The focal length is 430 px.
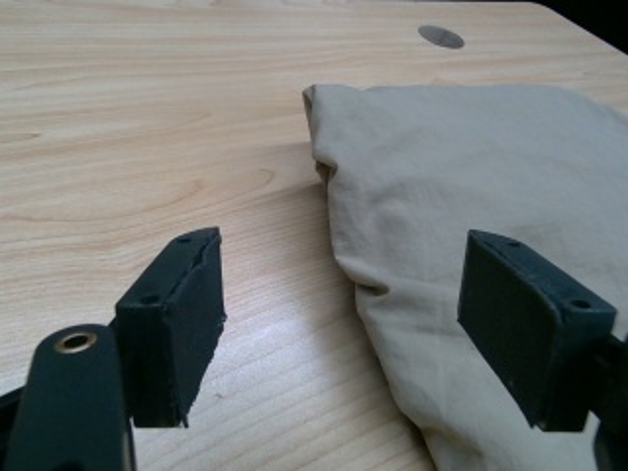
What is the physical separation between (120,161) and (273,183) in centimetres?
8.5

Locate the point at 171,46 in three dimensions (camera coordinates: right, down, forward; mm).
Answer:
(-109, -145, 322)

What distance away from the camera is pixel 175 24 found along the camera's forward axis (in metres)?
0.346

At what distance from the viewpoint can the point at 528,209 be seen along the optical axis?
201mm

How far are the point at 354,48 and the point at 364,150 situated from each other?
236 mm

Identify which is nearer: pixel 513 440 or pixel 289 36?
pixel 513 440

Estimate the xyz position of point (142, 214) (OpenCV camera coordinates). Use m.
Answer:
(-0.086, -0.010, 0.210)

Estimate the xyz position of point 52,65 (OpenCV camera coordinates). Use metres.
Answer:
(-0.174, -0.112, 0.275)

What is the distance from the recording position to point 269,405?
0.536 ft

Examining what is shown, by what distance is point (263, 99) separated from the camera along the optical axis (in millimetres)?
300

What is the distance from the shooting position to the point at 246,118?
0.280 meters

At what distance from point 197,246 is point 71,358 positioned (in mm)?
33

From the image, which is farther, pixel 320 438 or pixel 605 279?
pixel 605 279

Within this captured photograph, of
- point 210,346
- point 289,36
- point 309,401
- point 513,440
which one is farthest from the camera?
point 289,36

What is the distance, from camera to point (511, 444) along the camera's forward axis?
0.474ft

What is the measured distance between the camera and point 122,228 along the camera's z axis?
202mm

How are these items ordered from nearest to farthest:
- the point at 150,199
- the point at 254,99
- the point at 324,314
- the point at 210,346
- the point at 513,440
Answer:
the point at 210,346
the point at 513,440
the point at 324,314
the point at 150,199
the point at 254,99

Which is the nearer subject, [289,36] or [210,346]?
[210,346]

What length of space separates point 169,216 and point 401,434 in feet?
0.477

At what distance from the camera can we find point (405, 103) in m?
0.217

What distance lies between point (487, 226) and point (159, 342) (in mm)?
158

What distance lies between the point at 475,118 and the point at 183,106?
0.179m

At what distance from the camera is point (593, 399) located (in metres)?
0.070
